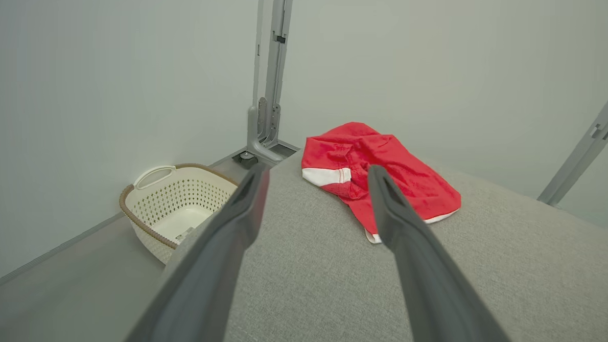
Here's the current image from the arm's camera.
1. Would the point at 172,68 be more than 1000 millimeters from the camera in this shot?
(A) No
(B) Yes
A
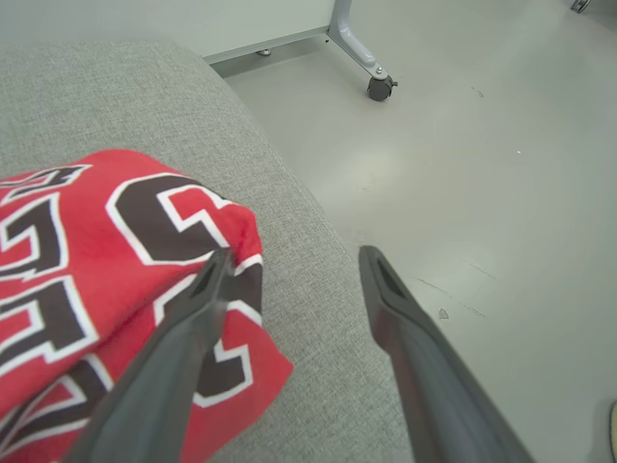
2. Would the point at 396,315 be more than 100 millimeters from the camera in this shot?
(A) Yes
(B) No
B
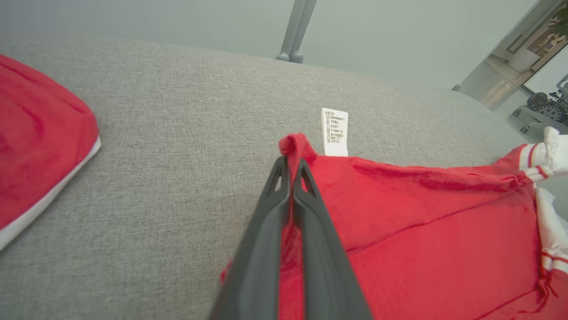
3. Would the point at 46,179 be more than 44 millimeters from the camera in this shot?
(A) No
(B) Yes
B
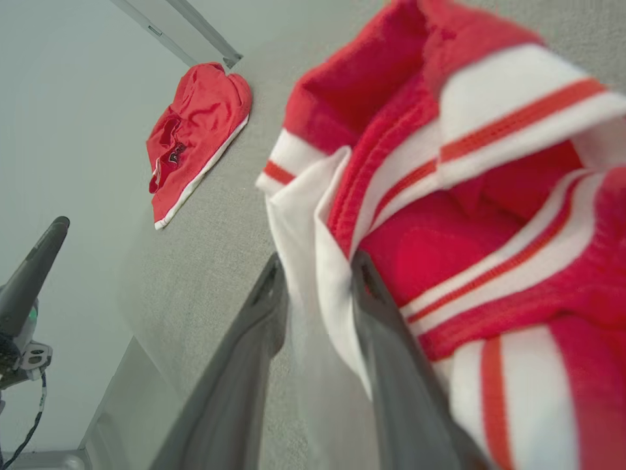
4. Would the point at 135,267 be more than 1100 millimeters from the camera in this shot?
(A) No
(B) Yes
A
